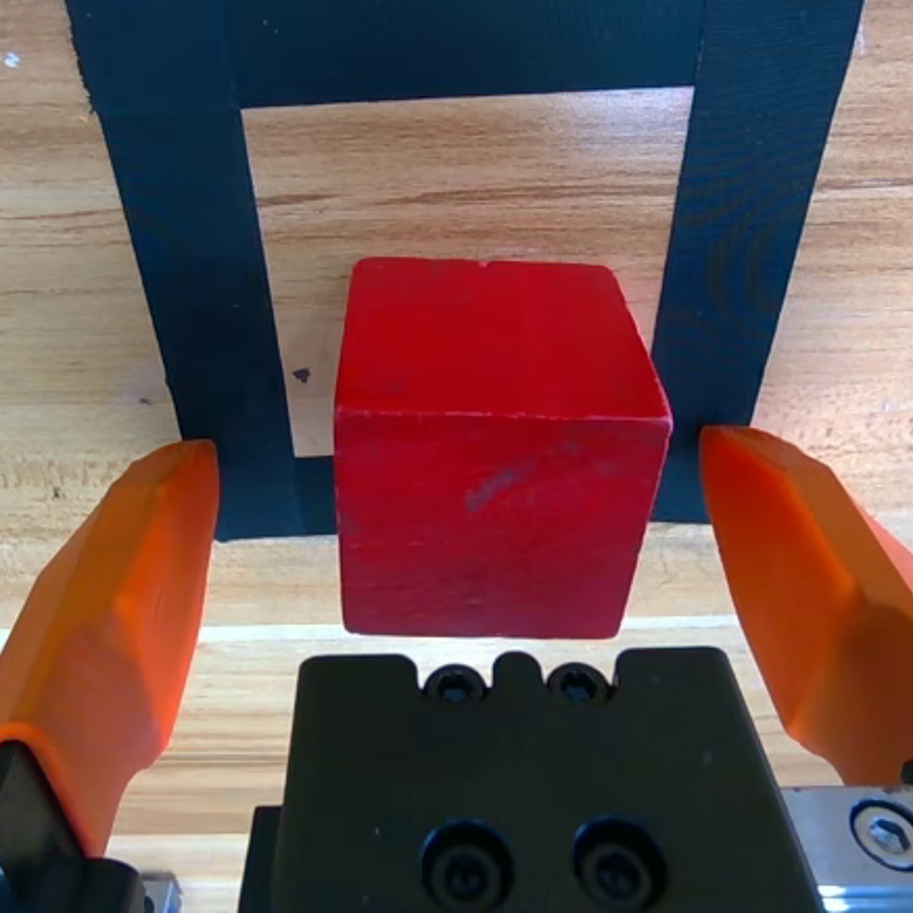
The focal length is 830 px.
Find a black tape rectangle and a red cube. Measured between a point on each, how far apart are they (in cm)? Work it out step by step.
Black tape rectangle: pixel (466, 13), depth ~ 10.6 cm
Red cube: pixel (492, 446), depth ~ 9.5 cm
Gap in the image plane ~ 5.6 cm
Depth gap = 10.6 - 9.5 = 1.1 cm
Straight-line distance = sqrt(gap in the image plane**2 + depth gap**2) = sqrt(5.6**2 + 1.1**2) = 5.7 cm
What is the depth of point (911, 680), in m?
0.089
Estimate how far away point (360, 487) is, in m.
0.100
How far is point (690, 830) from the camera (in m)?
0.064
